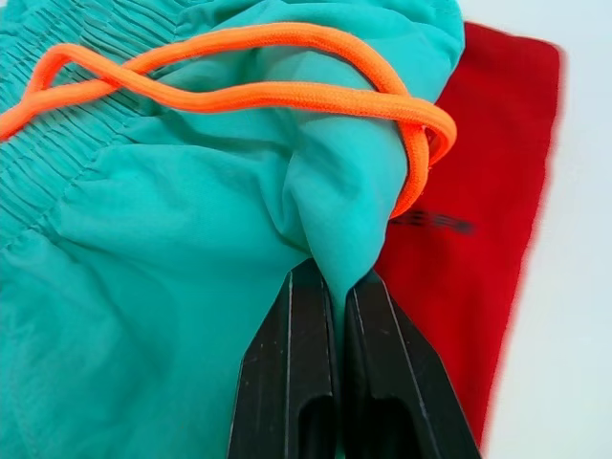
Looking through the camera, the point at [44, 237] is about 0.106 metres away.
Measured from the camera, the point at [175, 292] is 0.102 metres away.
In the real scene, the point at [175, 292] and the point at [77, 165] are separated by 0.048 metres, point to point.
